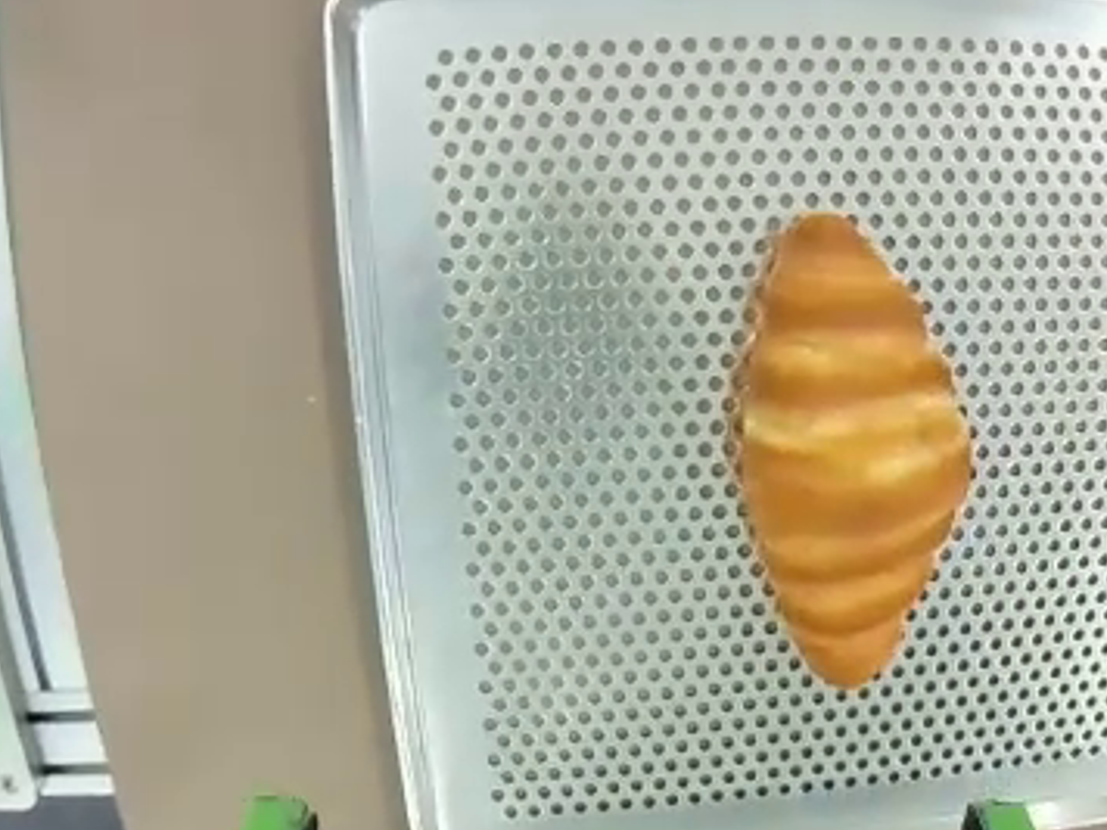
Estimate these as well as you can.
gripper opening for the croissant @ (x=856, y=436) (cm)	6.9
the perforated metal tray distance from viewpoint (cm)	32.7
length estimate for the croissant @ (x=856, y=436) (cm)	14.3
